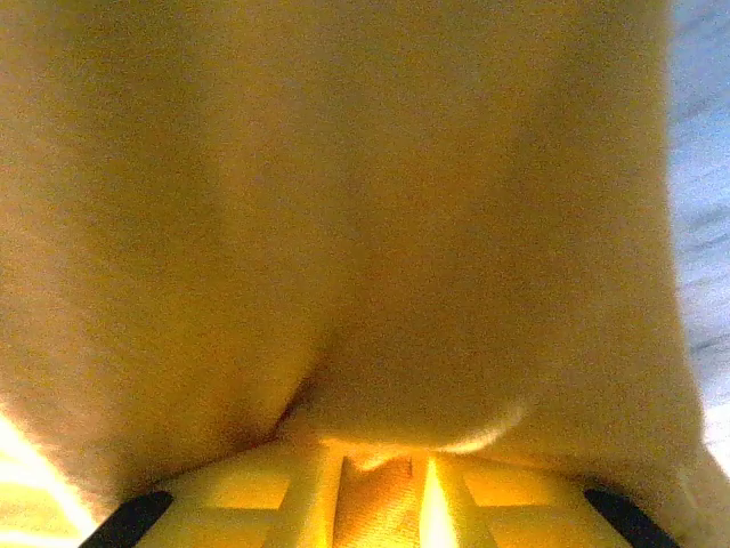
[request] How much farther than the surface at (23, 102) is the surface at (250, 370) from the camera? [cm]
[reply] Compared with the surface at (23, 102), the surface at (250, 370) is farther from the lens by 2.6cm.
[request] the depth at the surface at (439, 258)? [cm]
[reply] The surface at (439, 258) appears at a camera distance of 6.7cm.
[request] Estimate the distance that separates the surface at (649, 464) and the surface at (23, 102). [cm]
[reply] distance from the surface at (649, 464) to the surface at (23, 102) is roughly 10.0cm
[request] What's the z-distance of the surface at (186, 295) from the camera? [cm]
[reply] As far as I can tell, the surface at (186, 295) is 6.8cm from the camera.
